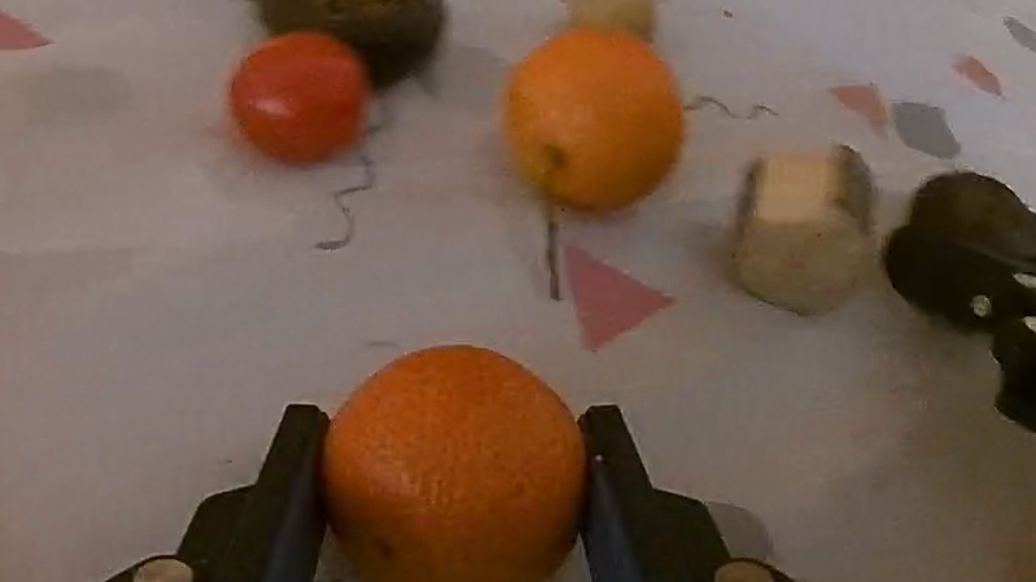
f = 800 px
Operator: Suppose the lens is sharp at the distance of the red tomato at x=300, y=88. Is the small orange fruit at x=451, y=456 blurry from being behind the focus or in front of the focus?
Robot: in front of the focus
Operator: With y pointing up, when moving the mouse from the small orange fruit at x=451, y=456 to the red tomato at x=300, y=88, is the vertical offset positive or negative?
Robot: positive
